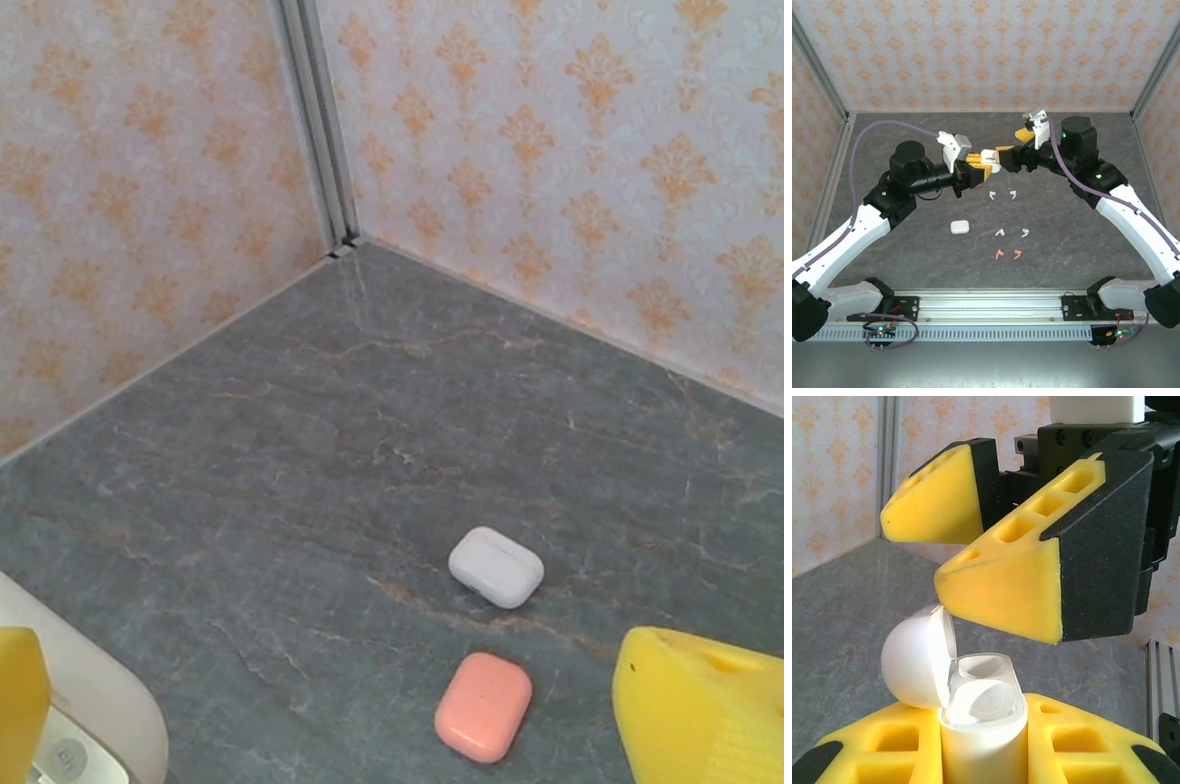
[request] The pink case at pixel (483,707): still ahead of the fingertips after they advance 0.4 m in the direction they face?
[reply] no
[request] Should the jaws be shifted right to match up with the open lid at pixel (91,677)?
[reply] no
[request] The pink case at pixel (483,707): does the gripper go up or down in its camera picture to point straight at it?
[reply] down
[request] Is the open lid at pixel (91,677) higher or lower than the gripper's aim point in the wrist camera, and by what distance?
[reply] down: 0.007 m
